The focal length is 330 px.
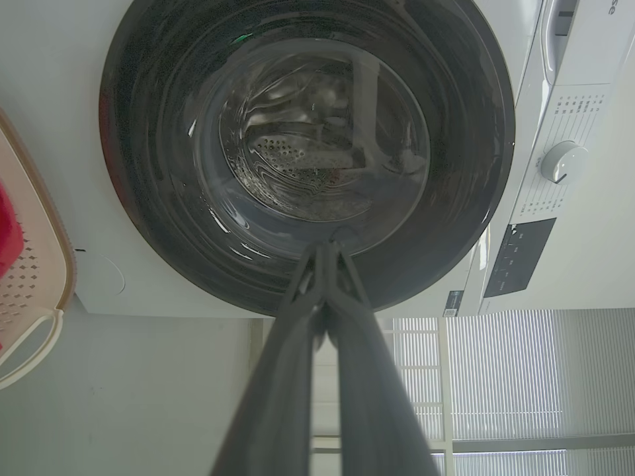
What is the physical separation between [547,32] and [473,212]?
0.215 m

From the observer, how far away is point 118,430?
778 millimetres

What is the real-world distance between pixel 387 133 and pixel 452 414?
2.316m

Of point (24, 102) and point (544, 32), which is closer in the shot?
point (544, 32)

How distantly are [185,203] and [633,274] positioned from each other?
2.646 feet

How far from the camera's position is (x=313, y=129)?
43.8 centimetres

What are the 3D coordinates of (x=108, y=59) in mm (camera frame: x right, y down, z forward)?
(-222, -190, 345)

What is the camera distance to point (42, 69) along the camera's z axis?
38.6 cm

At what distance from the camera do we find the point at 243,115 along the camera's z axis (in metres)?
0.433

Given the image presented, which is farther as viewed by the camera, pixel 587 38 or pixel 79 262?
pixel 79 262

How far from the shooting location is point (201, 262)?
1.583 ft

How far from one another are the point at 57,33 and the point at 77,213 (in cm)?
25.1

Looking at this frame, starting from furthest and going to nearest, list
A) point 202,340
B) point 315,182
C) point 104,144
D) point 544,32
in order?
point 202,340, point 315,182, point 104,144, point 544,32

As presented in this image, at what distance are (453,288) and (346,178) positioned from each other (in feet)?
0.877

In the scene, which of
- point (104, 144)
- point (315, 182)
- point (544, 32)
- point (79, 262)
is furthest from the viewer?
point (79, 262)

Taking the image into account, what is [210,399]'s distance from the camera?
1.291 metres

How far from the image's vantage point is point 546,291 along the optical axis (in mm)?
586

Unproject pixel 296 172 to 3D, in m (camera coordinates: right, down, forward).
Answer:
(-0.032, -0.096, 0.475)

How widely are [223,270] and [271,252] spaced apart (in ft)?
0.245

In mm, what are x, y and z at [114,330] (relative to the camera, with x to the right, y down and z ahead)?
(-463, 212, 769)

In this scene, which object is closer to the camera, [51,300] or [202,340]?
[51,300]

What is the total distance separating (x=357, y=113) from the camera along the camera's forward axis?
16.27 inches

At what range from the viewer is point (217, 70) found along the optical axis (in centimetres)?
37.4
